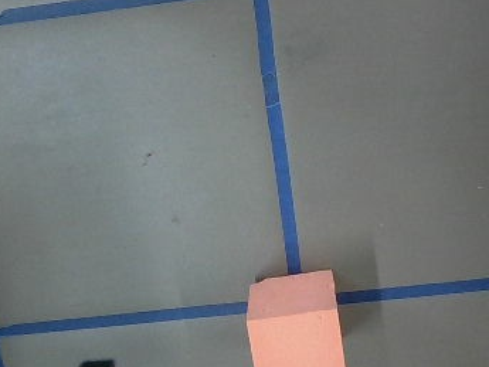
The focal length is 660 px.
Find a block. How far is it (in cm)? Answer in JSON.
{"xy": [292, 311], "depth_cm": 44.1}
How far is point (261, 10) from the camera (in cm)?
44.2
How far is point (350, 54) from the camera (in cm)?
44.8
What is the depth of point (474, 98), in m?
0.453
